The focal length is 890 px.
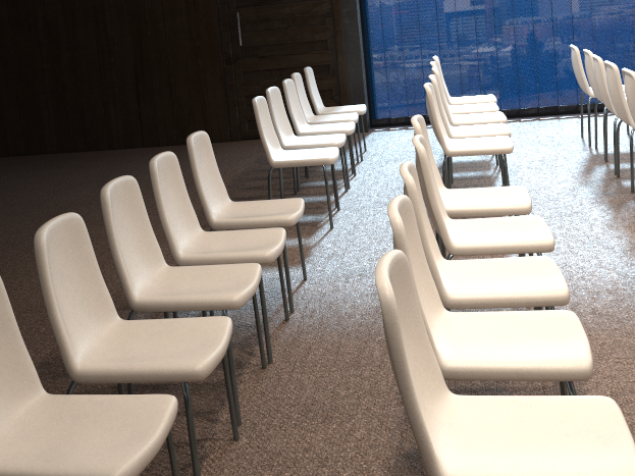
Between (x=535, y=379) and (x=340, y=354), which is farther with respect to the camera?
(x=340, y=354)

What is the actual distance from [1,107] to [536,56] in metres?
6.29

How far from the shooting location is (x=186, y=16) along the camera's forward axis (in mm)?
9922

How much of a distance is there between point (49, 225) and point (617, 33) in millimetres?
8109

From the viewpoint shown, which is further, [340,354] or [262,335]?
[262,335]

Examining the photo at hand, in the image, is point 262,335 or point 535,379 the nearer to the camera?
point 535,379

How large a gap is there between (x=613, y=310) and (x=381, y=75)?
20.4 ft

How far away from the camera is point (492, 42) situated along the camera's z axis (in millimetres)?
9773

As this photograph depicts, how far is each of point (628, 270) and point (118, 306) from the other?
2.67 m

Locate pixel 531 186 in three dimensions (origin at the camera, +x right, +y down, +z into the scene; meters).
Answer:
(1.59, -0.40, 6.77)

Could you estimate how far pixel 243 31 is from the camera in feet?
32.6

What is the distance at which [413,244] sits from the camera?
292 cm

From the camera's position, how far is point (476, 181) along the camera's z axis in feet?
23.2

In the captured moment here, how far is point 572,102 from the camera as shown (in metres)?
9.83

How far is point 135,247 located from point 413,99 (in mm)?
6831

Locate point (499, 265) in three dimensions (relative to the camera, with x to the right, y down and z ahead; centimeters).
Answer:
(69, 10, 349)

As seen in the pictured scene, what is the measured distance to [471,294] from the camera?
3185 mm

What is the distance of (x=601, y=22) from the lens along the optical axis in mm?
9551

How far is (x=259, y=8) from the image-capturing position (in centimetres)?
981

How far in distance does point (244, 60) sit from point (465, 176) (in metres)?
3.71

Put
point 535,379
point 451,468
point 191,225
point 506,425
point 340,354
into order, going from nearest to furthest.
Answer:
point 451,468 < point 506,425 < point 535,379 < point 340,354 < point 191,225

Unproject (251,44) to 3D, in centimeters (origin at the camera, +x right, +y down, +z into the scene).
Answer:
(-75, -218, 994)

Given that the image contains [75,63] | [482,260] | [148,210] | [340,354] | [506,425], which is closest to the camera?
[506,425]
